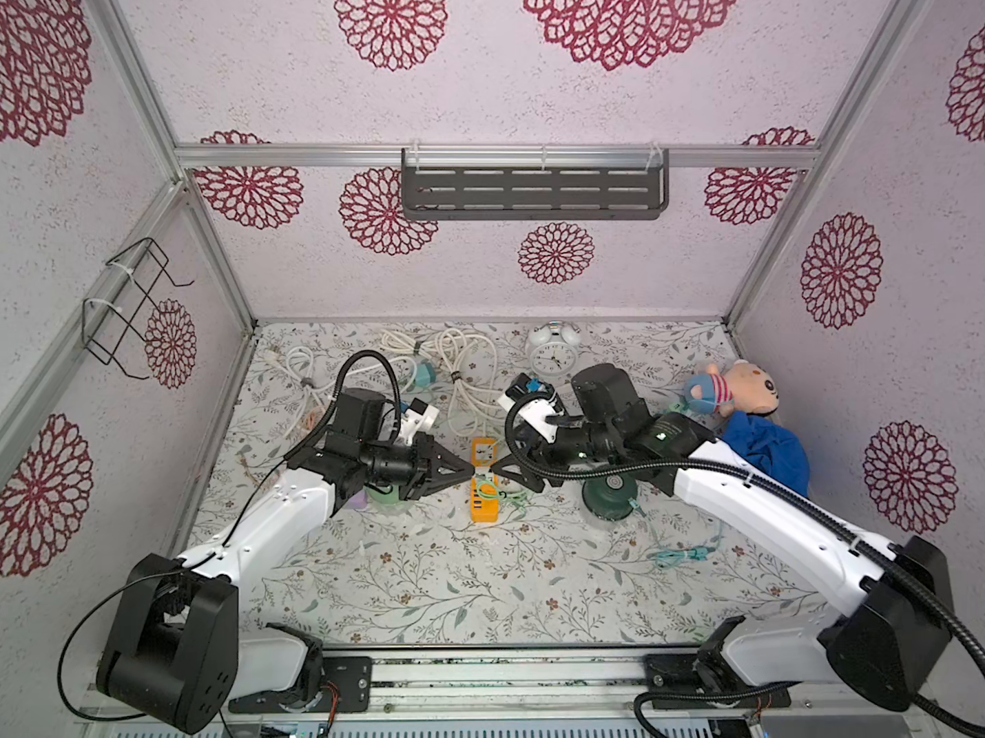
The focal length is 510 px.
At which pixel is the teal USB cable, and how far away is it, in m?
(666, 557), 0.868 m
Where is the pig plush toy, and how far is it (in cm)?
(746, 389), 101.4 cm
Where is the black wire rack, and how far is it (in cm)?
(120, 325), 77.5 cm
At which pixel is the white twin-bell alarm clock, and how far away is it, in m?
(552, 353), 1.076 m
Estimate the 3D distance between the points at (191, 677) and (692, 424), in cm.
52.9
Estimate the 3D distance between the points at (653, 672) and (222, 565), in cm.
64.7
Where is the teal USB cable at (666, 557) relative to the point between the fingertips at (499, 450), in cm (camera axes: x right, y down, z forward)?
28.9, 19.9, 11.5
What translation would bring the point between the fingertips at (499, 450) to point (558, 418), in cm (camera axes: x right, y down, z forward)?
7.1, -5.6, -9.4
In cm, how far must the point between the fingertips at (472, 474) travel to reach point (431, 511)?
20.4
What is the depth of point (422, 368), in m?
1.108
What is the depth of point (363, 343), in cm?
119.9
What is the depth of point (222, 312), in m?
1.181
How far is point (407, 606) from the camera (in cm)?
82.9
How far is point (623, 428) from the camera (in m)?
0.592
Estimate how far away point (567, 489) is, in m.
0.958
